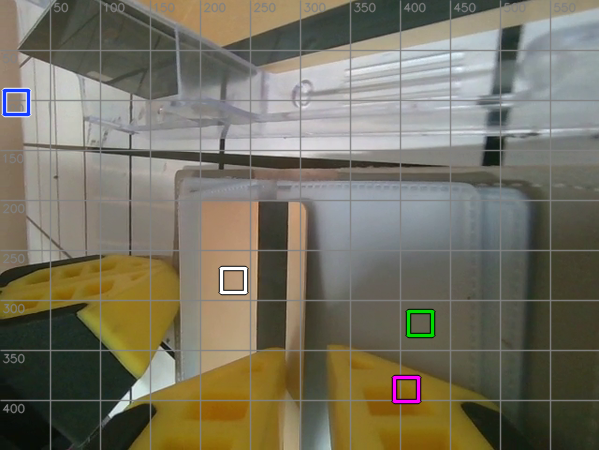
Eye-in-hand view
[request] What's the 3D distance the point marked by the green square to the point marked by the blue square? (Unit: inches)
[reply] about 24.6 inches
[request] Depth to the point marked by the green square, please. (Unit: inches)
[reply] about 3.0 inches
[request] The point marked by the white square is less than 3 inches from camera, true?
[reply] no
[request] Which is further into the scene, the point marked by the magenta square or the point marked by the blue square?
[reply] the point marked by the blue square
